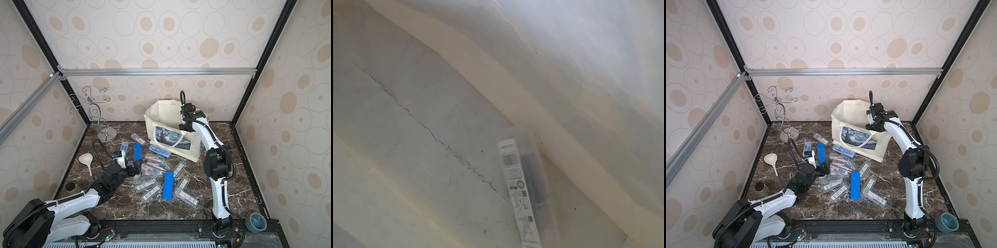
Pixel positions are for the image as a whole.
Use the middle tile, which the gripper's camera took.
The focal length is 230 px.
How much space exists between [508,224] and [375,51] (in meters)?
0.19

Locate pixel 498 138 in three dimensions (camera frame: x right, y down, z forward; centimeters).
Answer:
(0.2, 1.3, 22.0)

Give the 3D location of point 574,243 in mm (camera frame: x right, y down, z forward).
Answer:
(74, 108, 211)

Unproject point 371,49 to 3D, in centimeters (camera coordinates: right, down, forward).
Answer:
(-11.0, -6.2, 23.8)

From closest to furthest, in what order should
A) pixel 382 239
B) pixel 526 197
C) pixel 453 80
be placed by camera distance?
pixel 382 239 < pixel 526 197 < pixel 453 80

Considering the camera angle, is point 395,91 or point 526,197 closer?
point 526,197

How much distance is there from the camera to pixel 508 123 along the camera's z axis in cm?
22.1

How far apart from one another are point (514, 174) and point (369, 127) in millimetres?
137

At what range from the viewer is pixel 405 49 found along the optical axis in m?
0.23

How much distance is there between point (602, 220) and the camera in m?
0.21

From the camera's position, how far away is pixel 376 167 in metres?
0.23

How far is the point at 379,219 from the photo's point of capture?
0.20 m

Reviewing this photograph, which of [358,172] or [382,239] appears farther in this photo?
[358,172]

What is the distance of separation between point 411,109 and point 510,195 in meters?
0.12

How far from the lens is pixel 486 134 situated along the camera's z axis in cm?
22.3

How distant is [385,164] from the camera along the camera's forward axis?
23.2 centimetres

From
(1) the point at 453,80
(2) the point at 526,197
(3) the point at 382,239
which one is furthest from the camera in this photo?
(1) the point at 453,80

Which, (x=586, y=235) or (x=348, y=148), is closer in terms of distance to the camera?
(x=586, y=235)

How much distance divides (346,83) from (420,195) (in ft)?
0.38

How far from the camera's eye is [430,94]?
9.13 inches

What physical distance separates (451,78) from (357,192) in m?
0.12

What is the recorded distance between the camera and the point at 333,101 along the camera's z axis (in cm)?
23.8

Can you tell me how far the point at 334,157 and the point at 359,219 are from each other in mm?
61
